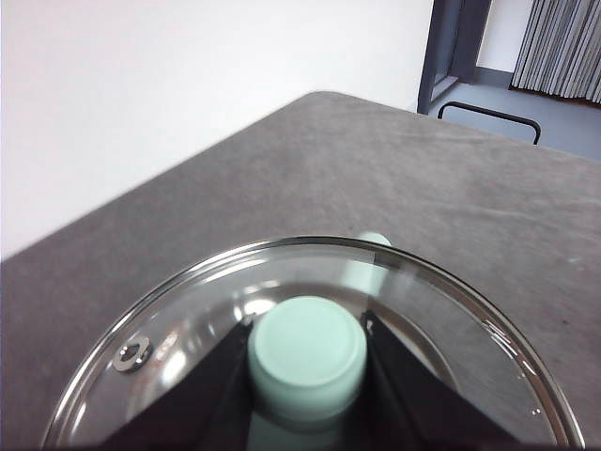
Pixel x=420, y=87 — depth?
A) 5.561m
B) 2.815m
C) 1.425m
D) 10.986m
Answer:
C)
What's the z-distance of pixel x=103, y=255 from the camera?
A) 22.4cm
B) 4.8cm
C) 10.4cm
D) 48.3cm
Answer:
D)
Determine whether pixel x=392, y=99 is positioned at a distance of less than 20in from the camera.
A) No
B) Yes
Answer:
A)
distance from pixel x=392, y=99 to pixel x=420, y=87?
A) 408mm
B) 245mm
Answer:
B)
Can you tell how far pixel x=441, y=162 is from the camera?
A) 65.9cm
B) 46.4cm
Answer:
A)
